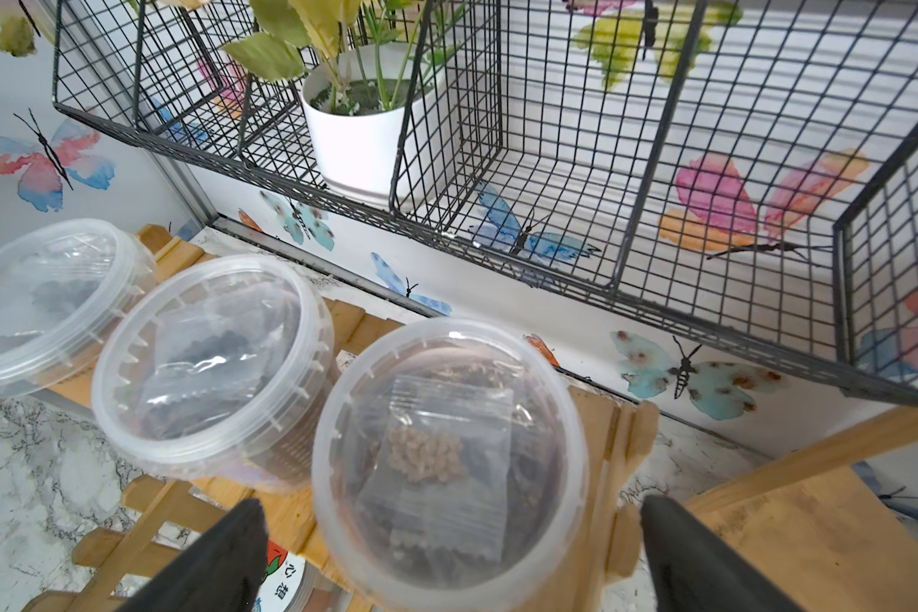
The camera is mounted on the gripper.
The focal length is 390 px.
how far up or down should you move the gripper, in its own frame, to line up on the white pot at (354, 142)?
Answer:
Up 6.3 cm.
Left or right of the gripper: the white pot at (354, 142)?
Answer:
Left.
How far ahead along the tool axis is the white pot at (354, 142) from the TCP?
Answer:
17.0 cm.
